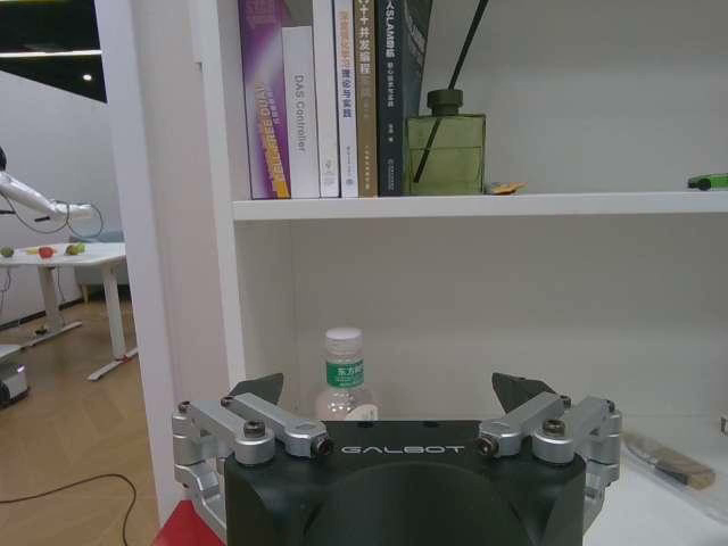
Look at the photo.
estimated 3D distance, point (419,365) to point (48,118) (m): 4.8
sensor-to-point (201,393) distance (m): 0.7
real distance point (22,117) to point (201,393) (m): 4.4
proximity winner point (646,167) vs point (48,118): point (646,167)
point (419,365) camera depth (m): 0.7
